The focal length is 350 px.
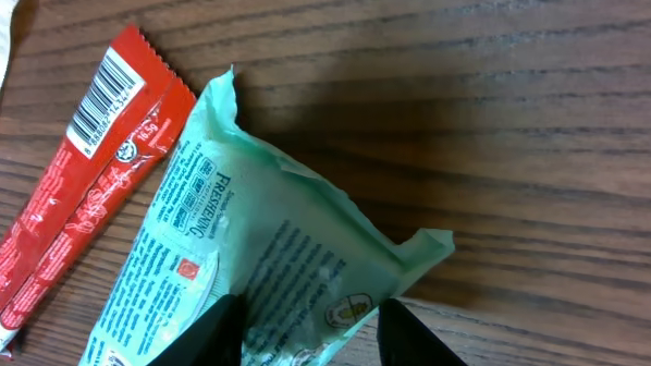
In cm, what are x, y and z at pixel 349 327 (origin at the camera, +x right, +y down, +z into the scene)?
(0.6, 3.6, 8.9)

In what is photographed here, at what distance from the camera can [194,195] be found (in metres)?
0.097

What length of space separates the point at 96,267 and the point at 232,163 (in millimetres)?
85

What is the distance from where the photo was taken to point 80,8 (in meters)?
0.112

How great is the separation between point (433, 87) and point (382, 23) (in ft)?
0.070

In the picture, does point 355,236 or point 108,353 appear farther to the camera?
point 108,353

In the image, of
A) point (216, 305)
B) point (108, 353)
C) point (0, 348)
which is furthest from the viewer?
point (0, 348)

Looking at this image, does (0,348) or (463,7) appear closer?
(463,7)

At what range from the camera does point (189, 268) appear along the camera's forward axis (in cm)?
9.9

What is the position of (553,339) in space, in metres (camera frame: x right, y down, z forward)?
(0.063, 0.043, 0.099)

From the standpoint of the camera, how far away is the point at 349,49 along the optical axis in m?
0.096

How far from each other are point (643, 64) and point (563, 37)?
1.8 centimetres

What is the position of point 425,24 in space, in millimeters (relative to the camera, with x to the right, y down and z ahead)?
(25, -40, 91)

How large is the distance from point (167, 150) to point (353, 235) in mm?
66

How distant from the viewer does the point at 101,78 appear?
0.107 m

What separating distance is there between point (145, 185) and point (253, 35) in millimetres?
63

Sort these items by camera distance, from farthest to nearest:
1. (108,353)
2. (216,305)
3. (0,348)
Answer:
(0,348), (108,353), (216,305)

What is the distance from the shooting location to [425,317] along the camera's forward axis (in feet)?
0.348

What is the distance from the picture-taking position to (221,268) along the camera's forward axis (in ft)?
0.310

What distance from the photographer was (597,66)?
84 millimetres

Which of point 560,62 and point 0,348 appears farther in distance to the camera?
point 0,348

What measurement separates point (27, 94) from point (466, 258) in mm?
159

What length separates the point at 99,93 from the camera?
10.7cm
